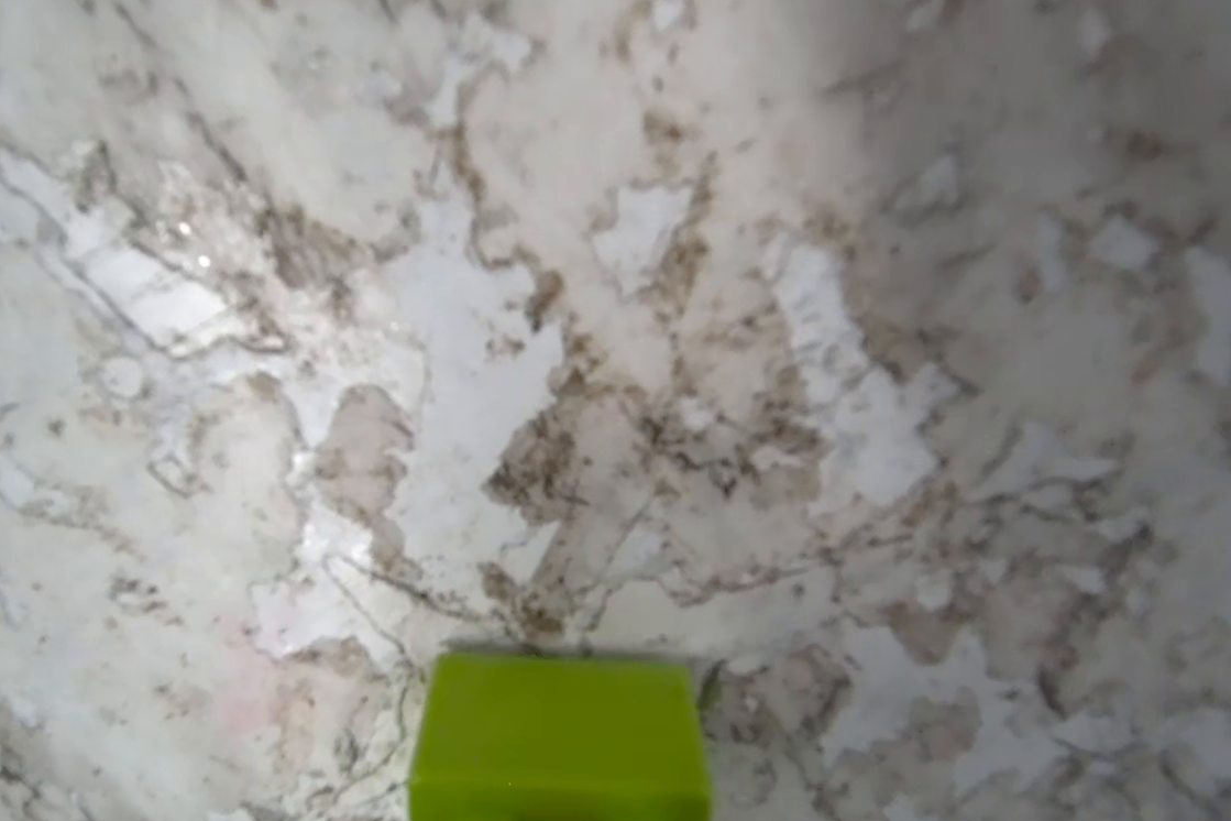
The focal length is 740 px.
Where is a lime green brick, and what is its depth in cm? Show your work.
Location: (560, 778)
Endpoints: (408, 783), (710, 797)
Span in pixels = sqrt((710 - 408)^2 + (797 - 783)^2) = 302 px
Real span ≈ 3.2 cm
Distance = focal length * real span / span in pixels = 740 * 3.2 / 302 = 7.8 cm
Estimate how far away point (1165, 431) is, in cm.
8.2
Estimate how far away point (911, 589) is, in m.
0.090
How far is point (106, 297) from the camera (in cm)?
8.0
